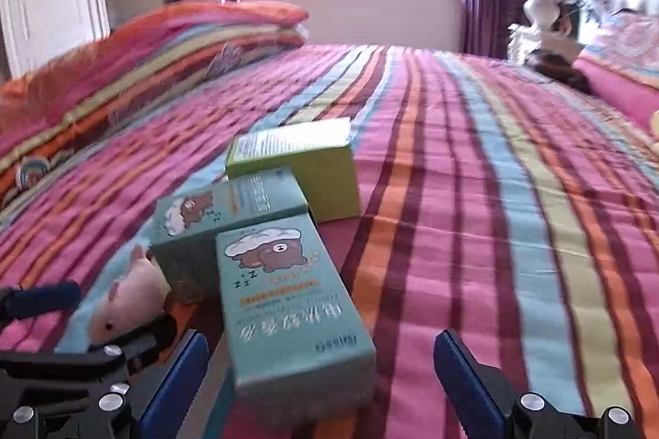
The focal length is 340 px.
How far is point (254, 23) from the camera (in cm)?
84.2
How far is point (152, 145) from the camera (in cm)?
40.6
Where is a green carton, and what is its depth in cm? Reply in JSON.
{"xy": [316, 150], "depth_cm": 21.3}
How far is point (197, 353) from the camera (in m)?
0.100
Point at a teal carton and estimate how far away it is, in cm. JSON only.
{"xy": [300, 346], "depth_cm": 11.9}
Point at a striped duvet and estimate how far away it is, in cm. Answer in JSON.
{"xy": [523, 220], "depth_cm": 23.8}
